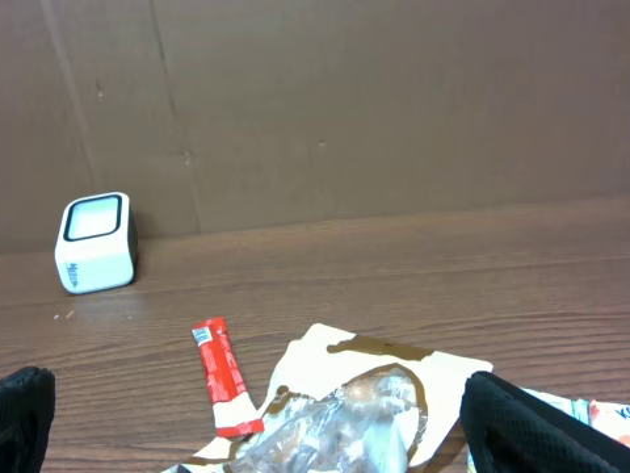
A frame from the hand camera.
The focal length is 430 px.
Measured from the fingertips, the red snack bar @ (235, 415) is 23.6 centimetres away.
